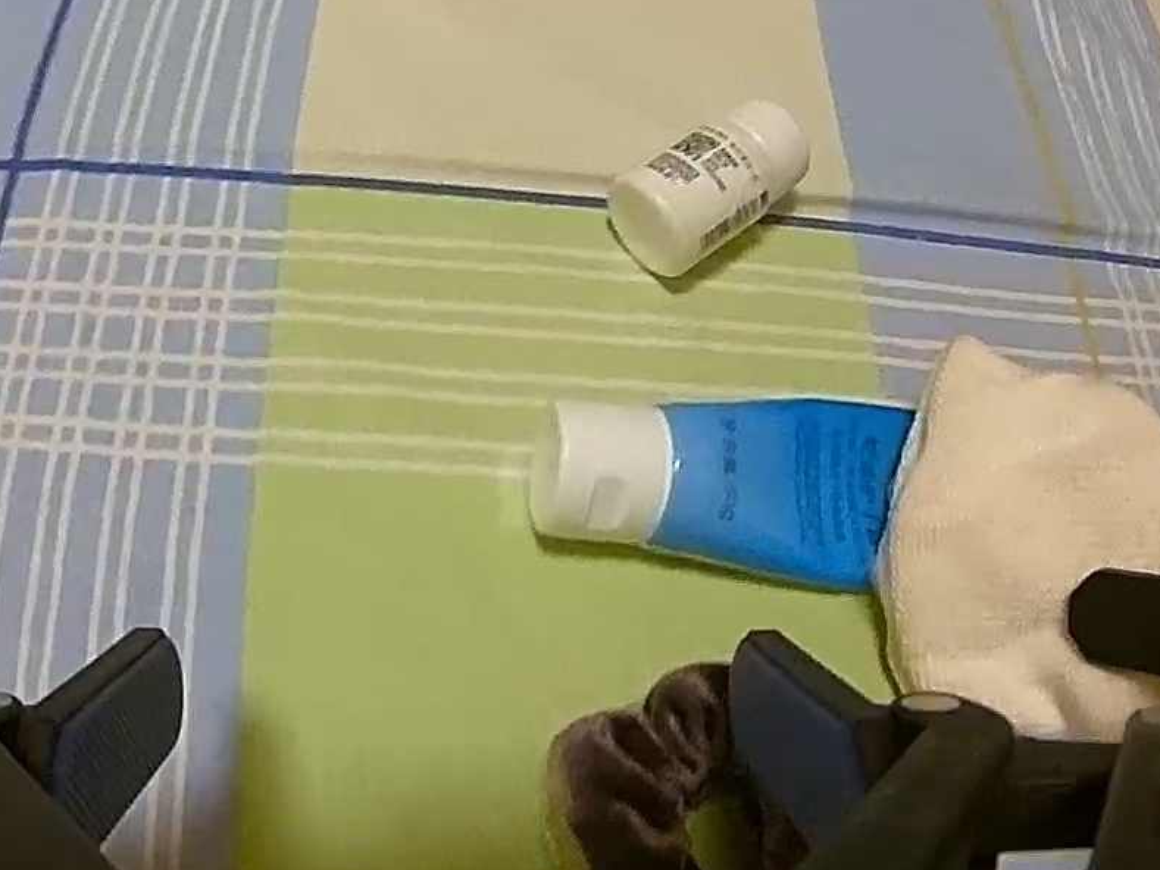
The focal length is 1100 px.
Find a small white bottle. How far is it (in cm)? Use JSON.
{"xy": [710, 184], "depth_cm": 24.6}
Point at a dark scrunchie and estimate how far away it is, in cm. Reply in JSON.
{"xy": [643, 809], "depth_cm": 17.6}
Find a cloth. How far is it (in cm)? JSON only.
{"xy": [1048, 538], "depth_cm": 19.6}
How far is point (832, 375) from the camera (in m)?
0.255
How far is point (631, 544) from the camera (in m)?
0.219
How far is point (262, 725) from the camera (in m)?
0.208
